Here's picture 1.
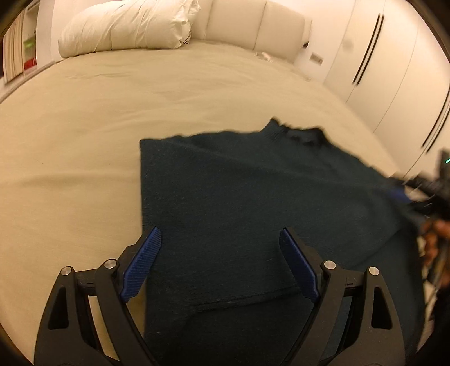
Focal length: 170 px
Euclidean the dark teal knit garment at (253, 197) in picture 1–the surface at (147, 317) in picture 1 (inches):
5.3
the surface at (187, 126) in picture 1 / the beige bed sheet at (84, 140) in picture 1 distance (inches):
6.1
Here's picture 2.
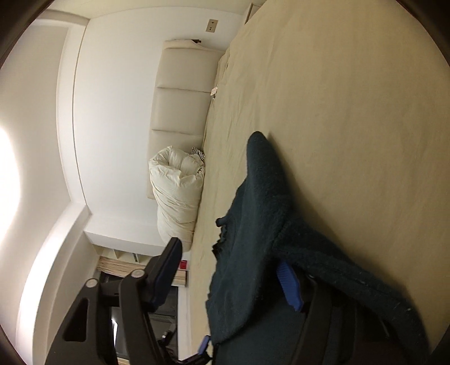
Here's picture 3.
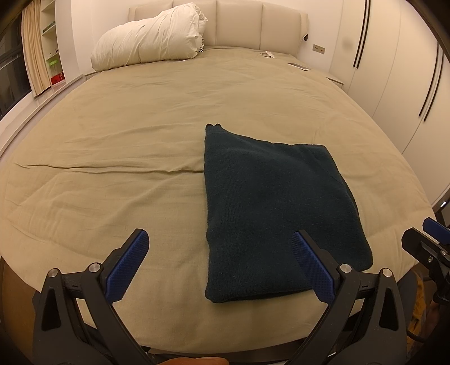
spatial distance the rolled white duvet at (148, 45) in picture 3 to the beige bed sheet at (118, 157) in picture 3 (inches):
36.7
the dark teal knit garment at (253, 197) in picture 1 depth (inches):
6.4
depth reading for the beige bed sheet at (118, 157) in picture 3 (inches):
12.7
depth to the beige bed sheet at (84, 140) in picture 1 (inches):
7.2
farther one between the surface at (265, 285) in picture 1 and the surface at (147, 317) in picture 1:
surface at (265, 285) in picture 1
